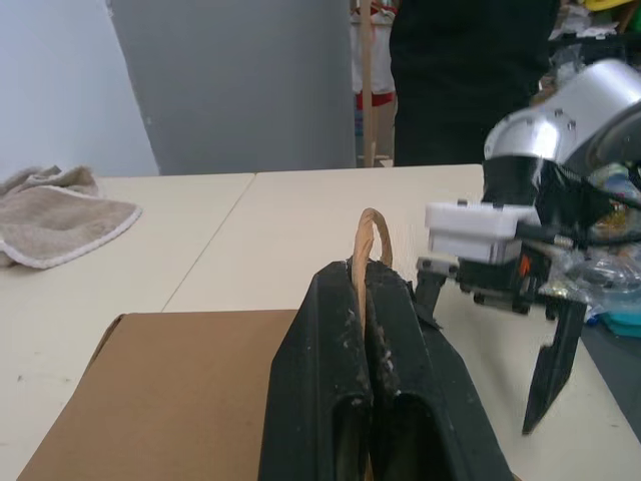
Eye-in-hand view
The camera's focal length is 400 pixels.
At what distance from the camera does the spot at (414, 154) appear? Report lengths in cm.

Approximately 87.8 cm.

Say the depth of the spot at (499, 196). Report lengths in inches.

Approximately 9.4 in.

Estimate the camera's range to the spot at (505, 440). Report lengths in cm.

Approximately 25.1 cm.

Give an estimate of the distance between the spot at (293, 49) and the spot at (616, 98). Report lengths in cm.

Approximately 76.9 cm.

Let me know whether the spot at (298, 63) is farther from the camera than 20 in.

Yes.

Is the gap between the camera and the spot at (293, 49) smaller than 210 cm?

Yes.

